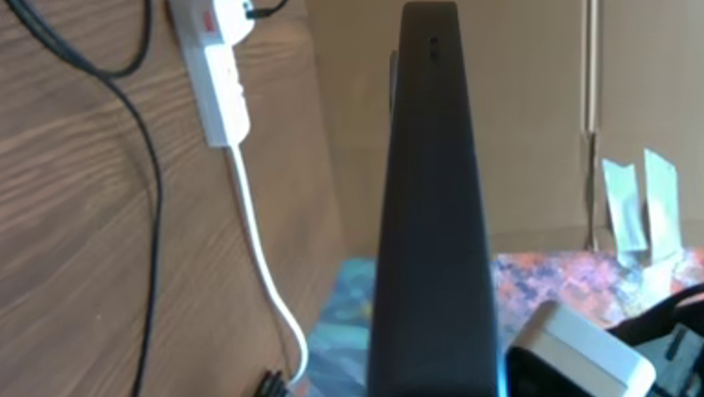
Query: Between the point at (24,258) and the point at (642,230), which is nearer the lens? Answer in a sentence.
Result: Measured from the camera, the closer of the point at (642,230) and the point at (24,258) is the point at (24,258).
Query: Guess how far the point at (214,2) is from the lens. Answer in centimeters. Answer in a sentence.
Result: As far as I can tell, the point at (214,2) is 55.3 centimeters from the camera.
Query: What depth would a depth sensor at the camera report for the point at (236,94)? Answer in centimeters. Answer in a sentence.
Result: The camera is separated from the point at (236,94) by 63.5 centimeters.
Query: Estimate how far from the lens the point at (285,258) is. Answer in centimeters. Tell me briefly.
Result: The point at (285,258) sits 81.9 centimeters from the camera.
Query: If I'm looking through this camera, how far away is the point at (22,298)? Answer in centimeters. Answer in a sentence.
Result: The point at (22,298) has a depth from the camera of 39.7 centimeters.
